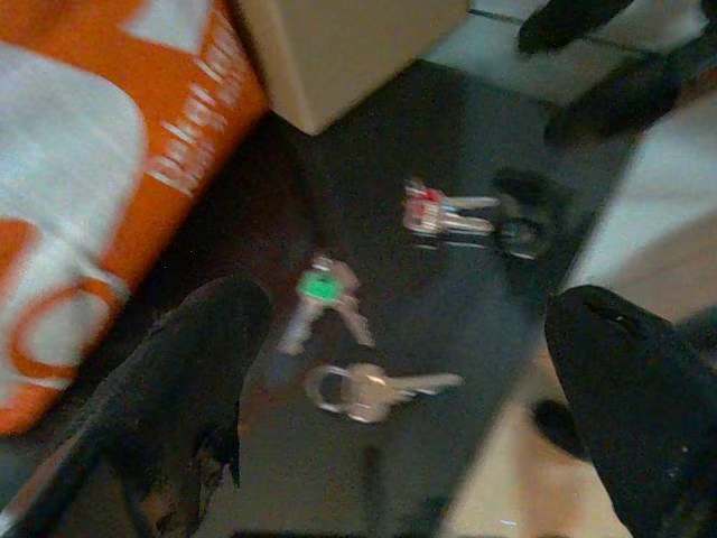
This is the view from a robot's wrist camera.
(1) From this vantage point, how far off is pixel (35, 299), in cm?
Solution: 20.7 centimeters
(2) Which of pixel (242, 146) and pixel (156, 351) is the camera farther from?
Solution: Pixel (242, 146)
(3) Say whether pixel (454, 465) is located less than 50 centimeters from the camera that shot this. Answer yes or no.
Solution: Yes
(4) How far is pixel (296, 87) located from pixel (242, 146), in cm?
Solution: 6.5 centimeters
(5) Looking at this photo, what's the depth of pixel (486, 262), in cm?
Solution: 25.9 centimeters
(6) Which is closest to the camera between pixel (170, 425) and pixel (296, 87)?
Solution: Pixel (170, 425)
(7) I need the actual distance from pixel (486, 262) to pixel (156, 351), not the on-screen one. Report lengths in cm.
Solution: 21.8 centimeters
